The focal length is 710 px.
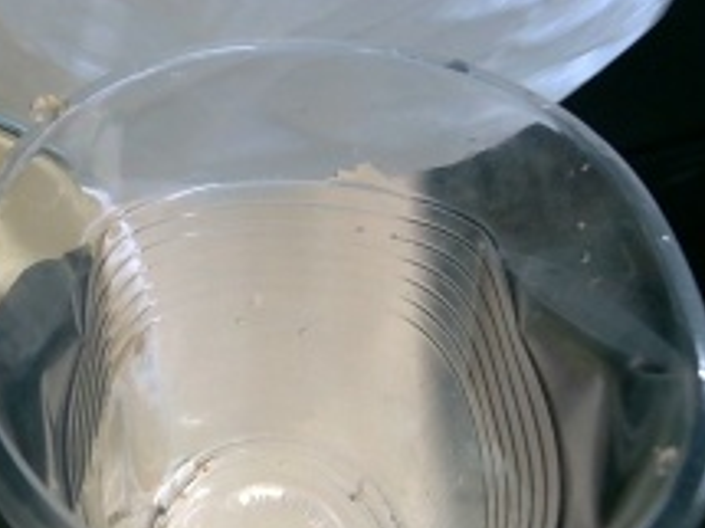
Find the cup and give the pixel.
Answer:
[270,516]

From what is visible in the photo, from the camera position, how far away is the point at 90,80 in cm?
18.4

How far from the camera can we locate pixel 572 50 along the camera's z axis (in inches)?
8.61

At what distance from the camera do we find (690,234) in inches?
65.45

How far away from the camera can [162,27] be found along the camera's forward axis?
17.0 centimetres

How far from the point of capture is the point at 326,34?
177 mm

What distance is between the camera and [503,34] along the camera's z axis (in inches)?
7.66
